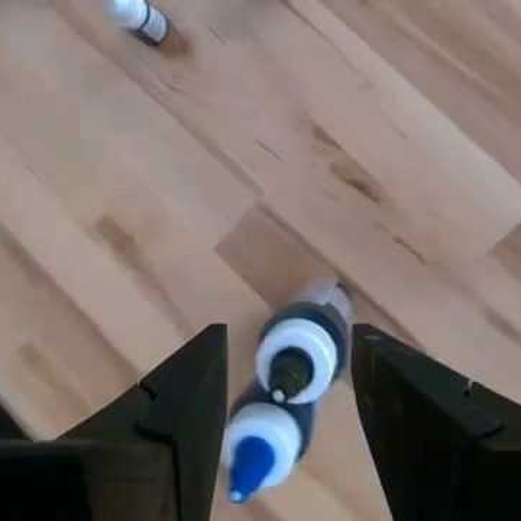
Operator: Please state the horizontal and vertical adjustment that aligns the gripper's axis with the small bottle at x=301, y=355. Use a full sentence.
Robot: To point right at the small bottle at x=301, y=355, I need to shift 0.9 cm to the right and 3.0 cm down.
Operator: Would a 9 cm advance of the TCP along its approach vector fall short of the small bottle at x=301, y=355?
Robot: no
